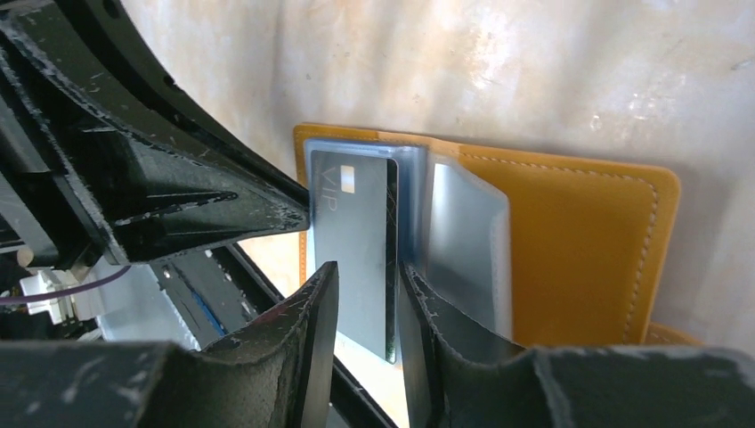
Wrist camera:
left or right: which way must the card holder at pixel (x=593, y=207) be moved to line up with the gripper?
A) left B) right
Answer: A
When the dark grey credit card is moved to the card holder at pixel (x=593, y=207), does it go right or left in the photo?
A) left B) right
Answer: B
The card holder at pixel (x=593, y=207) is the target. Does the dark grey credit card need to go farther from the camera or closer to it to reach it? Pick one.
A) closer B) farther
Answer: A
